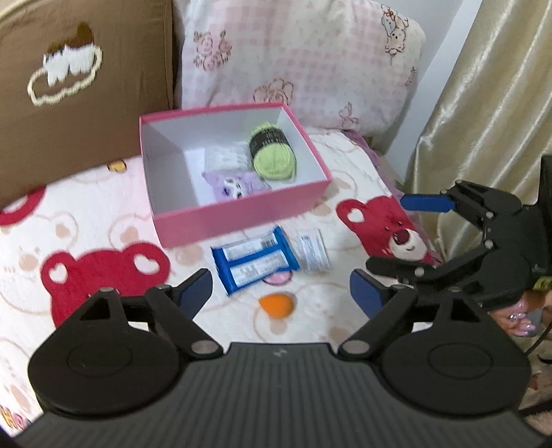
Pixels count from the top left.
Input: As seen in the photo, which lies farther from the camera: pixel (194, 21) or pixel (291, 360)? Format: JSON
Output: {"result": "pixel (194, 21)"}
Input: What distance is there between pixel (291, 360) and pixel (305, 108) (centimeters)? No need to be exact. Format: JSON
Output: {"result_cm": 59}
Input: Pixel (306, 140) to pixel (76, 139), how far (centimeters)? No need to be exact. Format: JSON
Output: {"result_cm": 43}
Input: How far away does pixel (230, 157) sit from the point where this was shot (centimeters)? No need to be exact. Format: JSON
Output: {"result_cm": 49}
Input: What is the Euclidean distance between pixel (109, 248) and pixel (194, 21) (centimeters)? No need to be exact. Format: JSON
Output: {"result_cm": 42}
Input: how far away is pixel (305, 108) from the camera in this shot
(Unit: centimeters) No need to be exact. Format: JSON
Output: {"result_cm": 57}
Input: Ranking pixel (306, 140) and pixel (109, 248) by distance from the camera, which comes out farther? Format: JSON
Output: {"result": "pixel (306, 140)"}
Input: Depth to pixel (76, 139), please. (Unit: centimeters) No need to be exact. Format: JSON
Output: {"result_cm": 34}
